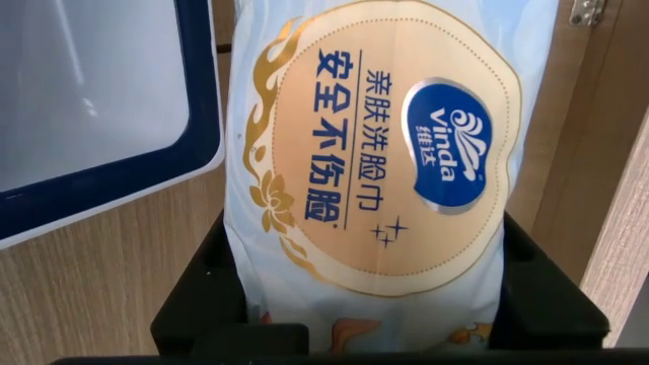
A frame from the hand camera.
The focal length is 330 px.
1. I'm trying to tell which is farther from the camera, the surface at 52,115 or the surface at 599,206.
surface at 599,206
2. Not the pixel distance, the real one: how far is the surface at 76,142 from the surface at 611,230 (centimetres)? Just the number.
28.3
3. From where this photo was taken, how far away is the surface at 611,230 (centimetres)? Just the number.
19.2
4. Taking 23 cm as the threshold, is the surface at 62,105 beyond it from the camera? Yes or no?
No
